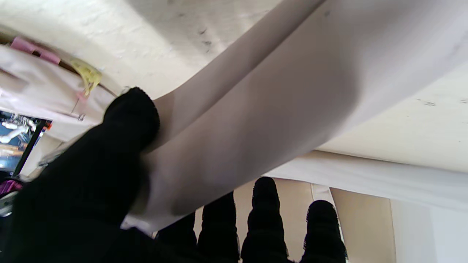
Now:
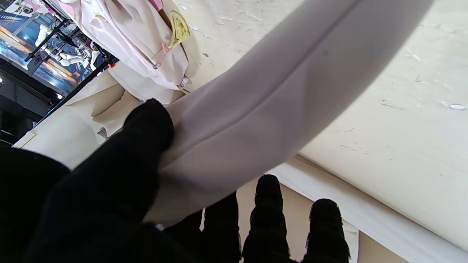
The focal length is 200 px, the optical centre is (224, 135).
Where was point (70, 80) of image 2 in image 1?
[17, 154]
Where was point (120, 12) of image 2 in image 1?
[15, 81]
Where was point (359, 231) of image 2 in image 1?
[330, 188]
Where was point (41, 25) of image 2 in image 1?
out of view
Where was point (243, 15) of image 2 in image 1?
[132, 44]
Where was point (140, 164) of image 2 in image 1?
on the gripper
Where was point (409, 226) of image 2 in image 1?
[367, 165]
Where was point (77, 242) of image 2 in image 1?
on the gripper
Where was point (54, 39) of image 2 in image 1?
out of view
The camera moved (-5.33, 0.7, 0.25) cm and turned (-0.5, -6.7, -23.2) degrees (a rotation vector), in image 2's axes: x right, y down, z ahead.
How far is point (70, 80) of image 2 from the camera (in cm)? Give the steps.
Same point in image 1: (17, 154)
Lens distortion: small
Without the rotation = (17, 154) rotated by (0.5, 6.7, 23.2) degrees = (68, 80)
Disparity in x = 68 - 70 = -2 px, too small to triangulate
Depth ≈ 327.9 cm
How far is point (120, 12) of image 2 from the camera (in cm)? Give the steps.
Same point in image 1: (15, 81)
Lens distortion: too large to triangulate
Depth ≈ 33.5 cm
